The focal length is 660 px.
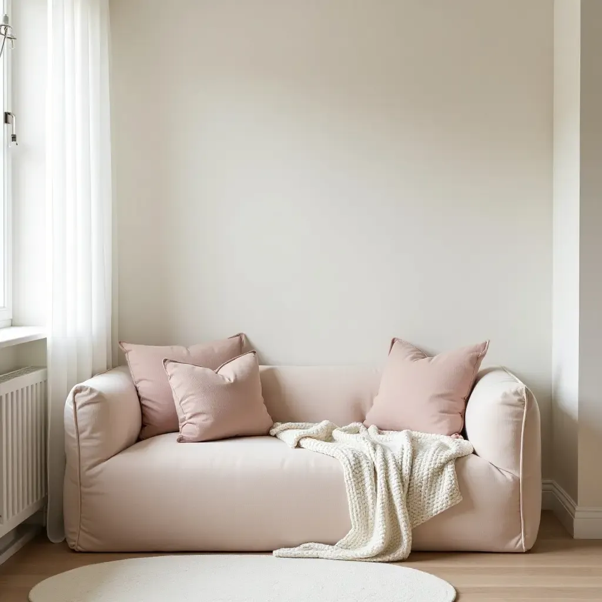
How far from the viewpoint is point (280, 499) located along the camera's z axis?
2574mm

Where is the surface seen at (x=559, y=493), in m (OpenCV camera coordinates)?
(1.22, 0.91, 3.12)

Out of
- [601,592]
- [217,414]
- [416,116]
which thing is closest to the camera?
[601,592]

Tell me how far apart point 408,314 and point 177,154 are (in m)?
1.43

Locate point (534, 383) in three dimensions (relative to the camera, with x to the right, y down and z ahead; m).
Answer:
(1.18, 0.42, 3.35)

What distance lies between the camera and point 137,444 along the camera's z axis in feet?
9.30

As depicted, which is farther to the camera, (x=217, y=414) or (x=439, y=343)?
(x=439, y=343)

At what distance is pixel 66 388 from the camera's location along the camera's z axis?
2.82 metres

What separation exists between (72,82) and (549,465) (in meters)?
2.92

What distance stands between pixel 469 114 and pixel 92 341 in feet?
7.05

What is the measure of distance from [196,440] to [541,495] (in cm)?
147

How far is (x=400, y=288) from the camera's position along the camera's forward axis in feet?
11.0

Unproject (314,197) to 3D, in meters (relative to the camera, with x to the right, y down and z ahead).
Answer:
(0.07, -0.53, 3.37)

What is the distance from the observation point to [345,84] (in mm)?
3344

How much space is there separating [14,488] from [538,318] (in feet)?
8.27

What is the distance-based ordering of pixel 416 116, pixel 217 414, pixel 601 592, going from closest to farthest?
pixel 601 592, pixel 217 414, pixel 416 116

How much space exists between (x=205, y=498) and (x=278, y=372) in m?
0.83

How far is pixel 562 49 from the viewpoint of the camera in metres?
3.14

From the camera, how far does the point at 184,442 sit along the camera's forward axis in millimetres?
2805

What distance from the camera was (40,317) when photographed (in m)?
3.05

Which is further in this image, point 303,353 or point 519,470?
point 303,353

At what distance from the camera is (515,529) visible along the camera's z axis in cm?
260

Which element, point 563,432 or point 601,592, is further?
point 563,432
